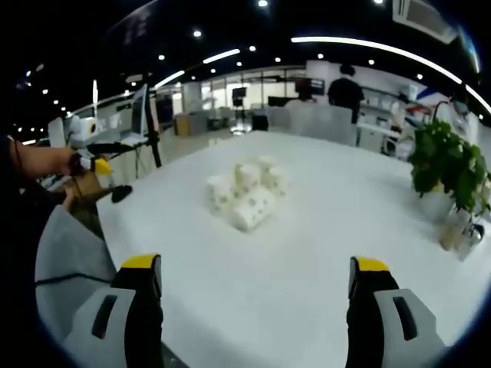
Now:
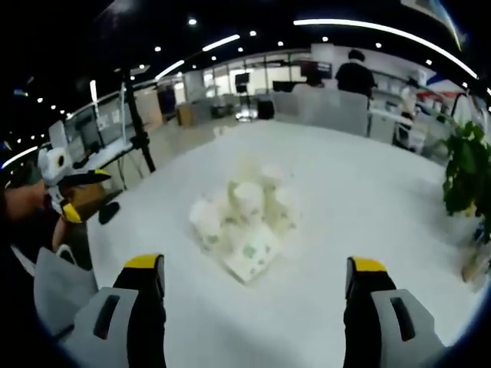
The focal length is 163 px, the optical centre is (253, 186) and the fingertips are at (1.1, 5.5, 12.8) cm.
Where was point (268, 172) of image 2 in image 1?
[266, 160]
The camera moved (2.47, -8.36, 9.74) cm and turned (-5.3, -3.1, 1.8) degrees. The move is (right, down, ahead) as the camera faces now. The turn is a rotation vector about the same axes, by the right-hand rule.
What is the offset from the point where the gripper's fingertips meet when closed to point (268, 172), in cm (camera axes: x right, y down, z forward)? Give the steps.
Match in image 1: (266, 160)
Lens distortion: small
Without the rotation = (266, 160) rotated by (5.3, 3.1, -1.8) degrees = (274, 144)
Disparity in y = 144 - 172 = -28 px
Pixels from centre = 144 - 186 = -42 px
Depth = (focal length · move down - pixels from centre · move ahead) / disparity = (163 · (-8.36) - (-42) · 9.74) / (-28) = (-1362.68 - (-409.08)) / (-28) = -953.6 / (-28) = 34.1 cm
Right of the camera ≈ 3.3 cm
Down from the camera ≈ -3.1 cm
Offset = (right, down, depth) - fingertips = (3.3, -3.1, 34.1) - (1.1, 5.5, 12.8) = (2.2, -8.6, 21.3) cm
Between the fingers? no
